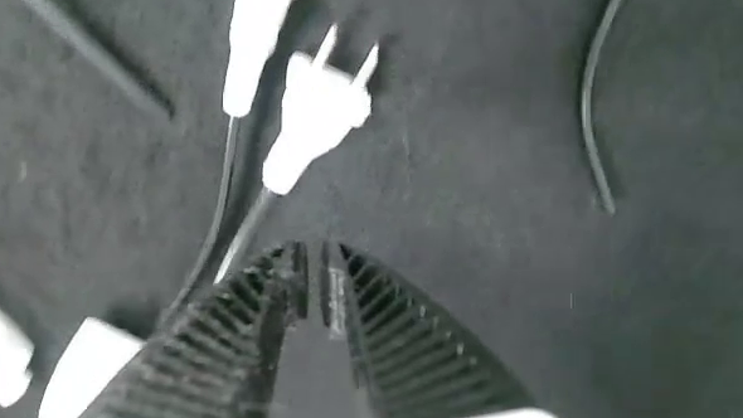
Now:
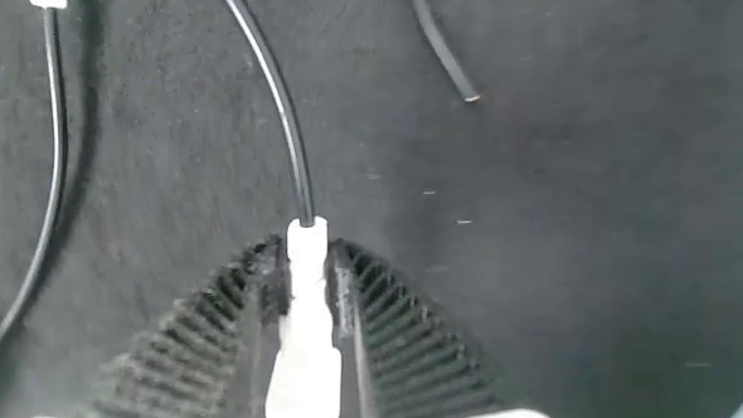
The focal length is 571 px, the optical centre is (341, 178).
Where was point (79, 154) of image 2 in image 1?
[242, 200]
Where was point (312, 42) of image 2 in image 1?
[469, 135]
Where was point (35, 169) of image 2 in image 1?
[204, 207]
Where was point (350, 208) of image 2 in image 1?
[471, 272]
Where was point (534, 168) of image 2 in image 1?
[650, 263]
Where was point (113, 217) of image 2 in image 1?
[265, 251]
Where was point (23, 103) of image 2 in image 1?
[198, 155]
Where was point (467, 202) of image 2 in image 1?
[579, 281]
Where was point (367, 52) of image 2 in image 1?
[519, 149]
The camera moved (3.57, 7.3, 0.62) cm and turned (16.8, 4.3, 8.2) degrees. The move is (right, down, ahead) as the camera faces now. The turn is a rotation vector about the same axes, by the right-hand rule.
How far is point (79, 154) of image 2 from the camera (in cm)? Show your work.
In image 1: (242, 200)
Lens distortion: small
With the camera's turn undone = (242, 200) rotated by (-16.8, -4.3, -8.2) degrees = (207, 395)
Parallax in y = 395 − 154 = 241 px
Pixels from centre = 395 − 178 = 217 px
Depth = (focal length × move down − pixels from centre × move ahead) ÷ parallax = (571 × 7.3 − 217 × 0.62) ÷ 241 = (4168.3 − 134.54) ÷ 241 = 4033.76 ÷ 241 = 16.7 cm
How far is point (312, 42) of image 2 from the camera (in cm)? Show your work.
In image 1: (469, 135)
Lens distortion: small
With the camera's turn undone = (469, 135) rotated by (-16.8, -4.3, -8.2) degrees = (431, 288)
Parallax in y = 288 − 42 = 246 px
Pixels from centre = 288 − 178 = 110 px
Depth = (focal length × move down − pixels from centre × move ahead) ÷ parallax = (571 × 7.3 − 110 × 0.62) ÷ 246 = (4168.3 − 68.2) ÷ 246 = 4100.1 ÷ 246 = 16.7 cm
